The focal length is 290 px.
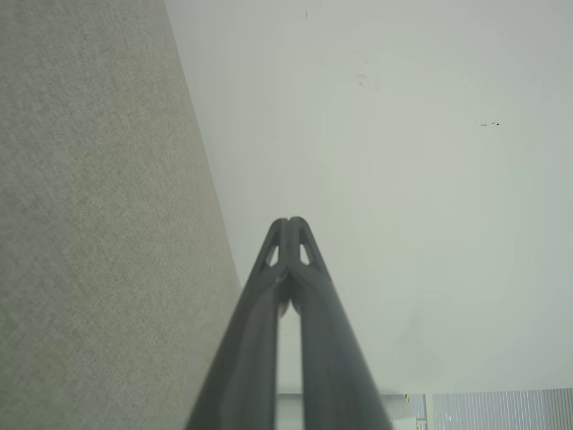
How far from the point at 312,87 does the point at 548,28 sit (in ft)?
1.325

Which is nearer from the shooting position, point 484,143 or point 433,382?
point 484,143

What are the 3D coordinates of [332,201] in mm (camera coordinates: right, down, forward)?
(104, -31, 662)

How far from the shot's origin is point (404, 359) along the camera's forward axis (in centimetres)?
100.3

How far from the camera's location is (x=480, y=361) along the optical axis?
95.6 centimetres

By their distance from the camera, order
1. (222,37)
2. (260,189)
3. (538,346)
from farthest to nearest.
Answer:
(538,346)
(260,189)
(222,37)

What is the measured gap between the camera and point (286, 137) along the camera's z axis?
0.582 m

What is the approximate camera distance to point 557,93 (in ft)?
1.569

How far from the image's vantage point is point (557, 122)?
0.507 meters

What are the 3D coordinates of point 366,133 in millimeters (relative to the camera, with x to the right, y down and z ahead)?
(158, -161, 562)

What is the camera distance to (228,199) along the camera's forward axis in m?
0.682

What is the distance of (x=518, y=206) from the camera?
62.0cm

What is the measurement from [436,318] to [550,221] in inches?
16.28

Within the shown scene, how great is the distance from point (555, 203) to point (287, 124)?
2.041ft

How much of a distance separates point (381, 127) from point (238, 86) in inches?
11.11

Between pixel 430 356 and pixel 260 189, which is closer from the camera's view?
pixel 260 189

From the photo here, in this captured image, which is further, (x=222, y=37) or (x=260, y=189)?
(x=260, y=189)

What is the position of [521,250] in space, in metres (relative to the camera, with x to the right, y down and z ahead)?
(0.589, 0.090, 0.688)

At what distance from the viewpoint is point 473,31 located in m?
0.443

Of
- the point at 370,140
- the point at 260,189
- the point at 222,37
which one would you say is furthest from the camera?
the point at 260,189

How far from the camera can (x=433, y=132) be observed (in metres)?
0.546

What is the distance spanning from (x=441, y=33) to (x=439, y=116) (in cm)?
14.2

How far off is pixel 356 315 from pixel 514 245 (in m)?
0.464
